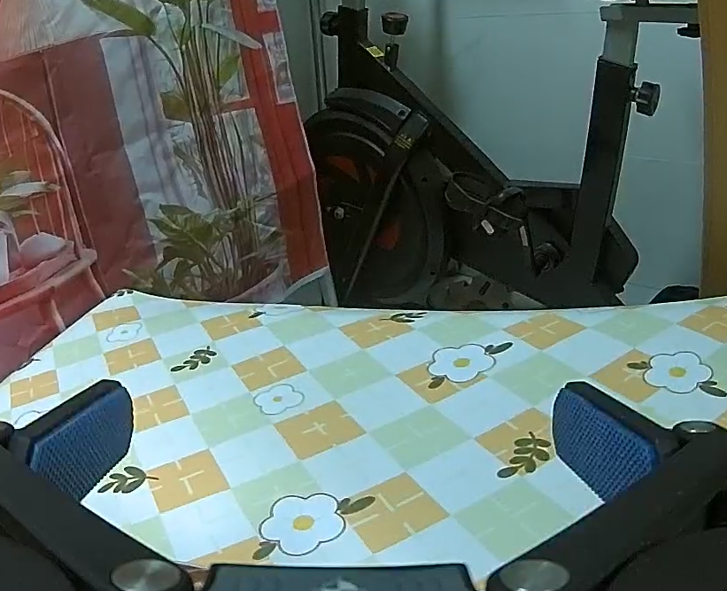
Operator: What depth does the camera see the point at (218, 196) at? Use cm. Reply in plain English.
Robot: 123.6 cm, roughly.
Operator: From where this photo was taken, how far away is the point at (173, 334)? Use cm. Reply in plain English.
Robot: Roughly 68.4 cm.
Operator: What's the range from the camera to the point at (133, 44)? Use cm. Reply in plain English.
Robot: Maybe 103.8 cm.
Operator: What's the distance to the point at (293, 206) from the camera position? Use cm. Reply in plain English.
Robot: Estimated at 136.4 cm.
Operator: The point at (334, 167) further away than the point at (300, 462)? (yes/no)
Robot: Yes.
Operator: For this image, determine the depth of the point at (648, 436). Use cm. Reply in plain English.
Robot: 9.2 cm.
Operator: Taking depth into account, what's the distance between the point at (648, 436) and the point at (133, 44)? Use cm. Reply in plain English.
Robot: It comes to 113.7 cm.
